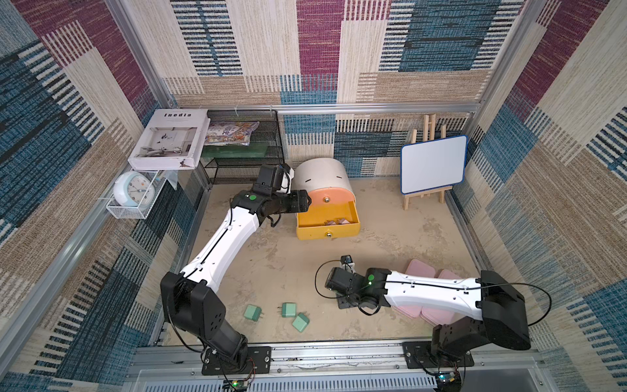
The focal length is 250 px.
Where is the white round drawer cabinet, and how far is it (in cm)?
(322, 173), 95.1 cm
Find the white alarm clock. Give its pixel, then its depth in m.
(131, 188), 0.657 m
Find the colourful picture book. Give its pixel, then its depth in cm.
(232, 133), 85.6 cm
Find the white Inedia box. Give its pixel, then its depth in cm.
(171, 138), 76.4 cm
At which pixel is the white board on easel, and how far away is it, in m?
(430, 165), 1.017 m
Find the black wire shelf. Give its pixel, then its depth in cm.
(240, 145), 83.3 cm
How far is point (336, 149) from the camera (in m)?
1.142
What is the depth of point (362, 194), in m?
1.185
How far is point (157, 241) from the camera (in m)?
0.884
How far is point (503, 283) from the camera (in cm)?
45.8
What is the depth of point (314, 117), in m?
1.016
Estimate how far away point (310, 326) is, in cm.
81.0
